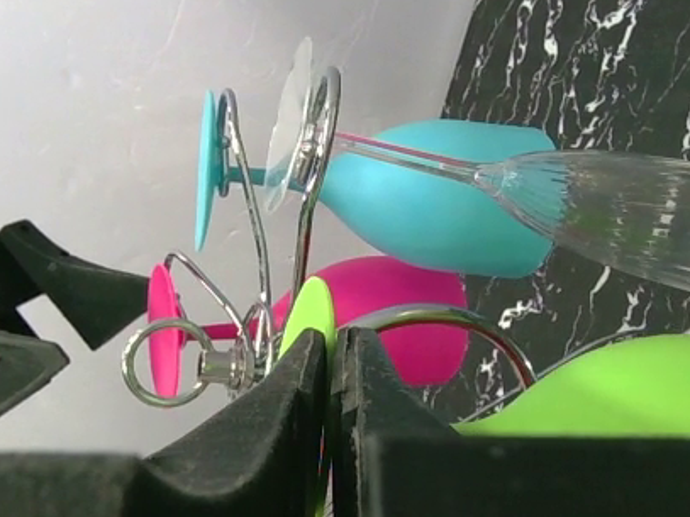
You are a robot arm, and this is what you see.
**dist the spot at pixel (14, 448) to the spot at pixel (236, 7)? Answer in cm. A rough figure will do. Spell it out.**
Fifty-eight centimetres.

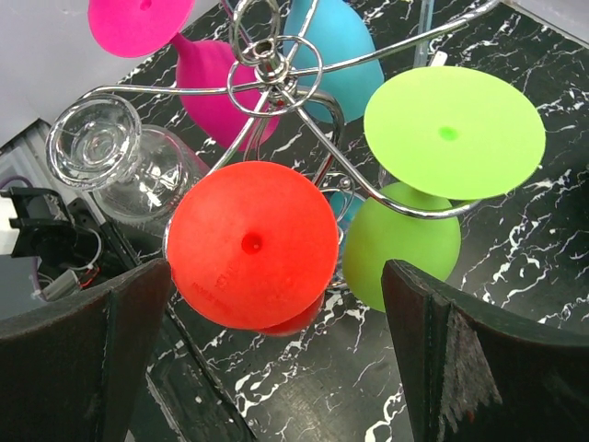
**dist the spot at pixel (375, 383) to the spot at pixel (463, 354)? Answer in cm. A rough figure will do. Spell it out.**
Thirty-nine centimetres.

